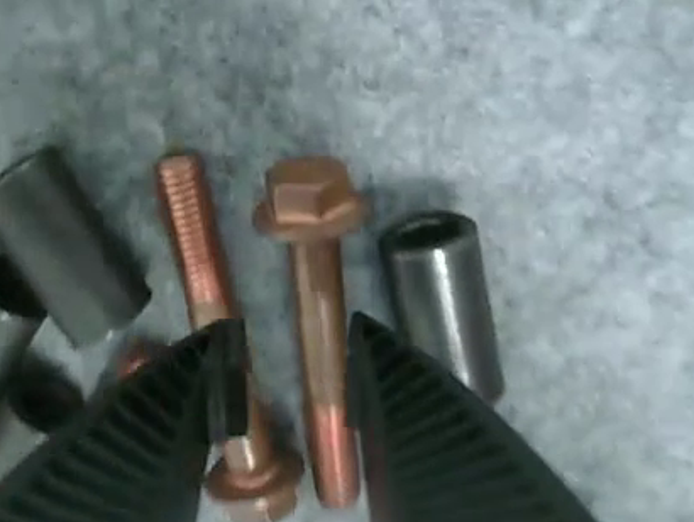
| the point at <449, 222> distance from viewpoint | 14 centimetres. |
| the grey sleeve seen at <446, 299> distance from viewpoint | 14 centimetres. |
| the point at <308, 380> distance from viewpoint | 15 centimetres. |
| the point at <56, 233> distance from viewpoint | 13 centimetres. |
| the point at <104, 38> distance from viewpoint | 13 centimetres. |
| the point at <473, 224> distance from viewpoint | 14 centimetres. |
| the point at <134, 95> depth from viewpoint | 14 centimetres. |
